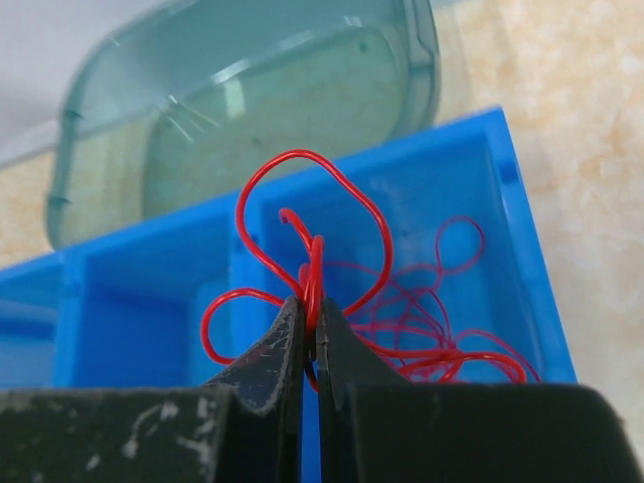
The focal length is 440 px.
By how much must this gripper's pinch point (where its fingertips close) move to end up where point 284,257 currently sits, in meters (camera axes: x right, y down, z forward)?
(-0.021, -0.012, 0.123)

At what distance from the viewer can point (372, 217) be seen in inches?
11.35

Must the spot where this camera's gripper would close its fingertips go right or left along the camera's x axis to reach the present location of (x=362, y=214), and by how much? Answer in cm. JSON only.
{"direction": "right", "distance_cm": 2.9}

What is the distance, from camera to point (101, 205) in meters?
0.450

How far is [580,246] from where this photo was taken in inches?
11.03

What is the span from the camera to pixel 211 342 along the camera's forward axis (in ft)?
1.218

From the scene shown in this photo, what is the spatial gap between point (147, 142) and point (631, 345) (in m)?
0.492

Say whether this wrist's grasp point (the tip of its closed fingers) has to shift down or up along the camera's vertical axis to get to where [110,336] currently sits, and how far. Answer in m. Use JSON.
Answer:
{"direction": "down", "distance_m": 0.049}

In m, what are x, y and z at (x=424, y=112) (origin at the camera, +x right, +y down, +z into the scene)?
(0.064, -0.080, 0.270)

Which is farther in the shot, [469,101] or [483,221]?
[469,101]

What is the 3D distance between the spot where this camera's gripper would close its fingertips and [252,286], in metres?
0.104

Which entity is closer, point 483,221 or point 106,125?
point 483,221

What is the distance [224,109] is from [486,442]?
1.556 ft

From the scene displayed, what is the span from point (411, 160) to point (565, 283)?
138mm

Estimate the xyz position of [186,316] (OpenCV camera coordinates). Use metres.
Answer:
(-0.123, 0.068, 0.397)

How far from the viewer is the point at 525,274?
186mm

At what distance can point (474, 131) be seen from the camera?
0.215 metres

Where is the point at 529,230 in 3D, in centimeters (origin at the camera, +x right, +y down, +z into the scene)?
(9.2, -0.5, 19.0)

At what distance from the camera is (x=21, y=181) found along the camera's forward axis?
602 millimetres

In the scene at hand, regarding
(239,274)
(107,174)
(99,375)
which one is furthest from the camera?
(107,174)

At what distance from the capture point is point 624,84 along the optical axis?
0.977 ft

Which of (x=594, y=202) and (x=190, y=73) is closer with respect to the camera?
(x=594, y=202)

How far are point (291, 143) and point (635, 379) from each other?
0.318 meters

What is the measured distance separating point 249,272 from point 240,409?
0.721 feet

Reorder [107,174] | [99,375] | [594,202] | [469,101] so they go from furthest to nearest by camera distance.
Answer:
1. [107,174]
2. [469,101]
3. [99,375]
4. [594,202]

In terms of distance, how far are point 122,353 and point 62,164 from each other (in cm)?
21.3

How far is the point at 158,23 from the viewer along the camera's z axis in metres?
0.427
